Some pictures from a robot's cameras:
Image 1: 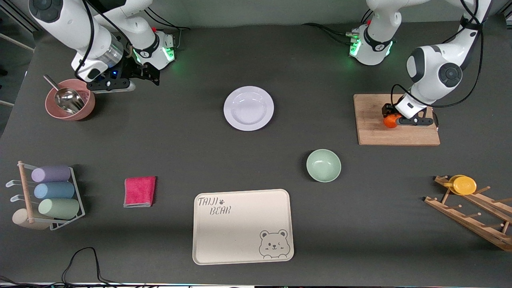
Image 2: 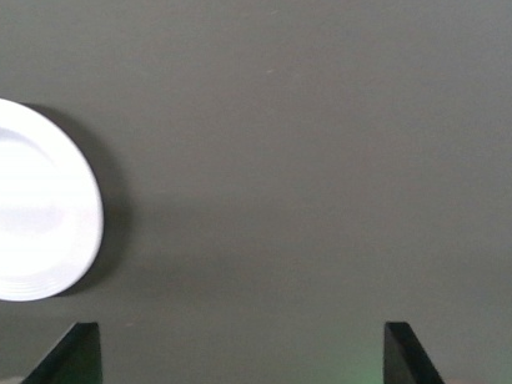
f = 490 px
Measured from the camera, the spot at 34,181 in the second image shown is 50.7 cm away.
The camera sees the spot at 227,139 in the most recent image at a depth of 47.6 cm.
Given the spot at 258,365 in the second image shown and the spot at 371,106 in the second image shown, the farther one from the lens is the spot at 258,365 in the second image shown.
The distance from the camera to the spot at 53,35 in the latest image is 46.6 cm.
